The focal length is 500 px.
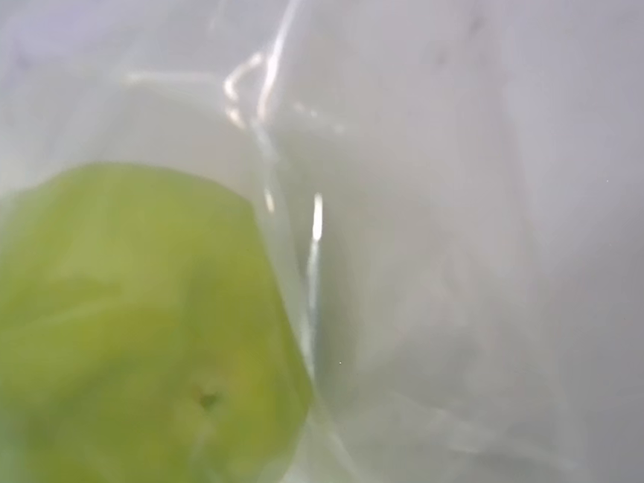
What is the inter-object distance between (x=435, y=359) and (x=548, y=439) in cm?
2.1

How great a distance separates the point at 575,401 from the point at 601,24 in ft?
0.145

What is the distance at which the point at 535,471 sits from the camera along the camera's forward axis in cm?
7.6

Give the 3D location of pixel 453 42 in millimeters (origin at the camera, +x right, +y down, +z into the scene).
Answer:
(18, -24, 71)

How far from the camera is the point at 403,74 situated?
7.8cm

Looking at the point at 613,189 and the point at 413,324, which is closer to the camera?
the point at 613,189

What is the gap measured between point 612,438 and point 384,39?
6.2 cm

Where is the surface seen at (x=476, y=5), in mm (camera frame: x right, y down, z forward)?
(20, -27, 69)

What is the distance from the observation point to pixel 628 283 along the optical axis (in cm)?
6.1

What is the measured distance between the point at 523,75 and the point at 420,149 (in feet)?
0.056

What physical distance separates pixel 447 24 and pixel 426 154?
16 millimetres

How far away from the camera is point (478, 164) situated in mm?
72

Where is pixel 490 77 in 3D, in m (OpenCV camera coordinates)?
(0.022, -0.019, 0.069)

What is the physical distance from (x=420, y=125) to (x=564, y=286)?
0.097 ft

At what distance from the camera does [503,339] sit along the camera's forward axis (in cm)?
7.5

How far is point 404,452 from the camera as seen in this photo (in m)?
0.097

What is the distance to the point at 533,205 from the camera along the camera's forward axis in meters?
0.068

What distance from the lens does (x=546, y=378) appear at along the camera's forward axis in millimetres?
72

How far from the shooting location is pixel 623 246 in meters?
0.061
